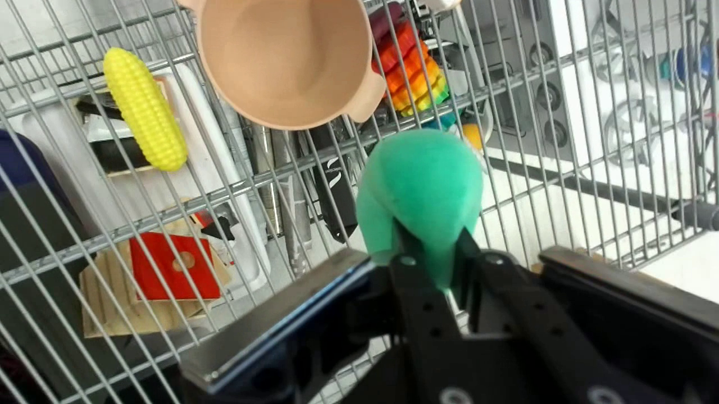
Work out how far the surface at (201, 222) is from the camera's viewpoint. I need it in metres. around 0.730 m
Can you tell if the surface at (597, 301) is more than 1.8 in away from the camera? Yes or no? yes
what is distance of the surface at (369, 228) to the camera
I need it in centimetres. around 17.8 cm
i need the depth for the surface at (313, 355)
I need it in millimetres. around 104 mm
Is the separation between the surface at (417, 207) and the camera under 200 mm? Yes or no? yes
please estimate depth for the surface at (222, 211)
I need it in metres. around 0.770 m
